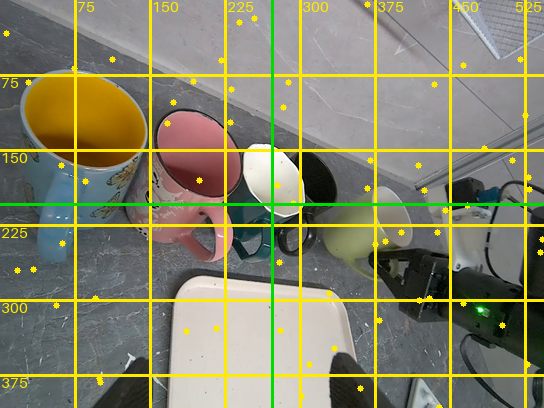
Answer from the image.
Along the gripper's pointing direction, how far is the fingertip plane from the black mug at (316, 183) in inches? ~12.6 in
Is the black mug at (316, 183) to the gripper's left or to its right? Right
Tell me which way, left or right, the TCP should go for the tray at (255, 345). Right
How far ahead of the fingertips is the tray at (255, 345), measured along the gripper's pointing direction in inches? ~6.8 in
